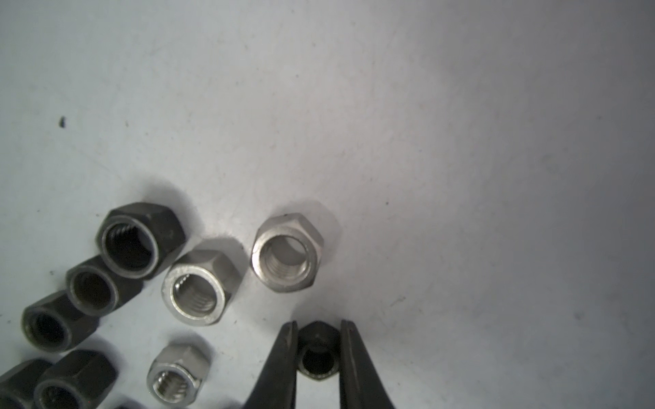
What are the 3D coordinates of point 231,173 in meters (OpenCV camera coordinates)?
(-0.032, -0.010, 0.082)

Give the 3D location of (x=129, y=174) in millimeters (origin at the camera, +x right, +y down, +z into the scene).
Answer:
(-70, -10, 84)

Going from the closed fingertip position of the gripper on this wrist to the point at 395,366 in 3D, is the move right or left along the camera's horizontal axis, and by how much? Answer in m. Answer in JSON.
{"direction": "right", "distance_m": 0.031}

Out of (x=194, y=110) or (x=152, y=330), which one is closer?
(x=194, y=110)

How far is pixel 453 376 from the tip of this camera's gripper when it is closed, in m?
0.06

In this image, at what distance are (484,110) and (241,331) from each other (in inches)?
4.69

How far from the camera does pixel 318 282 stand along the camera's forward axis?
0.296 feet

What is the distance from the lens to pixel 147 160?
0.08m

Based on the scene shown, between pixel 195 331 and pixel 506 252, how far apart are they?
0.13m

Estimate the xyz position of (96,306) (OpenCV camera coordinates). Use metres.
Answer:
(-0.085, 0.036, 0.087)

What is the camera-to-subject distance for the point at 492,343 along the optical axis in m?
0.09

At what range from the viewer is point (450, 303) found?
0.293ft

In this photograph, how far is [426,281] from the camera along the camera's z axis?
88 mm

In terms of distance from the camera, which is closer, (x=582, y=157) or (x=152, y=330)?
(x=582, y=157)

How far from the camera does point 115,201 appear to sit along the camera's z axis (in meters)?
0.09

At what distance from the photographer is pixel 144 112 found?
7.9 centimetres

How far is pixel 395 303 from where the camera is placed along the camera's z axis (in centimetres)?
9.0

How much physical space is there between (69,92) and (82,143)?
0.052ft

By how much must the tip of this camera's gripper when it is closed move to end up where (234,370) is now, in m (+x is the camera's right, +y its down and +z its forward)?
(-0.038, 0.018, 0.006)

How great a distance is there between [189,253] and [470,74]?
114mm

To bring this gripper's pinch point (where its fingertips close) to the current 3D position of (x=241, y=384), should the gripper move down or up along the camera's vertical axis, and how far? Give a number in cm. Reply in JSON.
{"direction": "down", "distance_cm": 2.5}

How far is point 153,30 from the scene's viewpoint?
7.4cm

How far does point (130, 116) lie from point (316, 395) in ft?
0.42

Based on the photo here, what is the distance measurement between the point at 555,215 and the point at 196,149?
0.13m

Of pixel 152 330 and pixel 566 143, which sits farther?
pixel 152 330
